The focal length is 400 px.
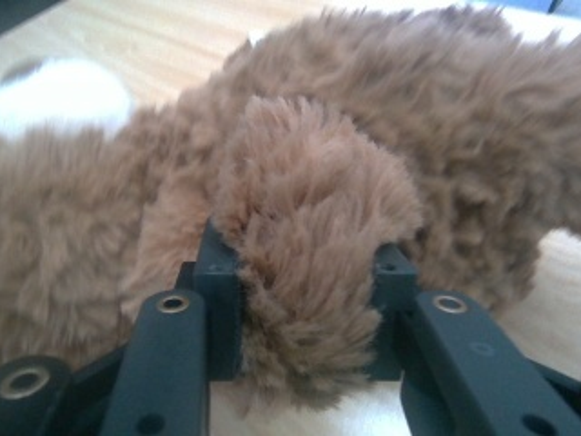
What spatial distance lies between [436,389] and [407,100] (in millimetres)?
65

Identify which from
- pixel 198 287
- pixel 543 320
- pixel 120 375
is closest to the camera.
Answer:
pixel 120 375

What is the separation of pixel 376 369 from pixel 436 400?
0.017 meters

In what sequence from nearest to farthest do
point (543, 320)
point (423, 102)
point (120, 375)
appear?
1. point (120, 375)
2. point (423, 102)
3. point (543, 320)

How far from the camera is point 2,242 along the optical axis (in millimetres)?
115

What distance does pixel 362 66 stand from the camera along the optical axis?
10.2 centimetres

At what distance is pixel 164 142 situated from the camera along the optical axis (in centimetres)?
13.1

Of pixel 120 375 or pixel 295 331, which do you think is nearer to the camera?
pixel 120 375

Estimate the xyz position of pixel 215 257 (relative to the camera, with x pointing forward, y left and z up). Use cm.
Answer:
(8.1, 1.6, -0.8)

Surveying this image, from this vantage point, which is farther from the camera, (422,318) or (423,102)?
(423,102)

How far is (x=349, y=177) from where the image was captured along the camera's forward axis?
3.28 inches

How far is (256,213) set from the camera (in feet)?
0.273

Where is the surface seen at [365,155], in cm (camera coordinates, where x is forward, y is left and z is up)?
(8.7, -1.6, 1.4)

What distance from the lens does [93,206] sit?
11.0cm

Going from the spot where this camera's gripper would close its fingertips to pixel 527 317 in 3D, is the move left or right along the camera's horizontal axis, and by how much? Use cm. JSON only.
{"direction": "right", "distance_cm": 10.8}

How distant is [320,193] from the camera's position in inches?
3.22

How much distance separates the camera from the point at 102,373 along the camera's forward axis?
0.062 m

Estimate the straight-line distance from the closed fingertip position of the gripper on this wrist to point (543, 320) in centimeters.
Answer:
14.1

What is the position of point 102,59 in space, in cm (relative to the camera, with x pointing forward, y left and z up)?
(35.2, 17.6, 14.9)

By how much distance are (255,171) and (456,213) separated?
51 millimetres

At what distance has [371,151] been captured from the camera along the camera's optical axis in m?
0.088

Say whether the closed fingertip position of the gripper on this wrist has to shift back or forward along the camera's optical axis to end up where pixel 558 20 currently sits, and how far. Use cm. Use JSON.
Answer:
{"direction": "forward", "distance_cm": 21.2}

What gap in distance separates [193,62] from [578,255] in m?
0.300

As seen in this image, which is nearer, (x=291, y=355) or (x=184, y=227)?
(x=291, y=355)

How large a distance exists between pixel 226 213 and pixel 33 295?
57mm

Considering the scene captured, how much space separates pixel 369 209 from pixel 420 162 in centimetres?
2.4

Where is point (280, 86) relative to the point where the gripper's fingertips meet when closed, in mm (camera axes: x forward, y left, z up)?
(7, 1, 46)
